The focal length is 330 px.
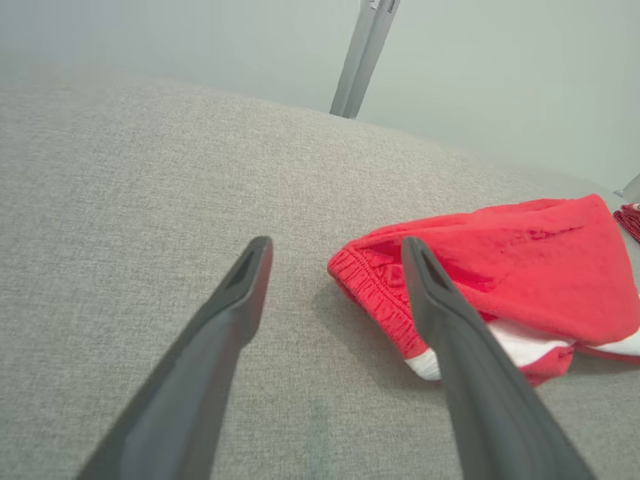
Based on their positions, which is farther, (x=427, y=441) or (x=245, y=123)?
(x=245, y=123)

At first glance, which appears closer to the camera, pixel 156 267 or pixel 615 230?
pixel 156 267

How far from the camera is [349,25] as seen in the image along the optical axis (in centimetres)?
61.9

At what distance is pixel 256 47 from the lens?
2.065ft

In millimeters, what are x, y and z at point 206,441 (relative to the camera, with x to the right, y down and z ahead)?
(-23, 40, 65)

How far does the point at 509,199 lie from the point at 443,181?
8.8 cm

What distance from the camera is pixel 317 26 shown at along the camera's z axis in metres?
0.615

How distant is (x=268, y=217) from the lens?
239 mm

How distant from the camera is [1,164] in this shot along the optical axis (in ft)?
0.684

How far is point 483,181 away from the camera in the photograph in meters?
0.390

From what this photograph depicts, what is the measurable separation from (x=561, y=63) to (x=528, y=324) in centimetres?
84.4

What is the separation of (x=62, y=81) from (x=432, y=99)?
27.93 inches

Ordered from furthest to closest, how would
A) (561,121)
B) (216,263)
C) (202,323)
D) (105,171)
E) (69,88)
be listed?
(561,121), (69,88), (105,171), (216,263), (202,323)

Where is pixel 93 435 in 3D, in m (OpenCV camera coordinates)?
(-0.094, 0.081, 0.135)

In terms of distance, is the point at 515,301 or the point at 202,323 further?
the point at 515,301

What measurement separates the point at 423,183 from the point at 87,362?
31.1 cm

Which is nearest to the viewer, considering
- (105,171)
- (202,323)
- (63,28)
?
(202,323)

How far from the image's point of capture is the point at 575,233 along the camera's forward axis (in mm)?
226

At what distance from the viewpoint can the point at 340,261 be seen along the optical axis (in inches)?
7.07

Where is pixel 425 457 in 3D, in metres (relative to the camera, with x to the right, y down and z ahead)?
(0.054, 0.111, 0.165)

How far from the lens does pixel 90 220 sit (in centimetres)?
19.8

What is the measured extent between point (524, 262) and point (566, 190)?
0.376 m

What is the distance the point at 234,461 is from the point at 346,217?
177 millimetres
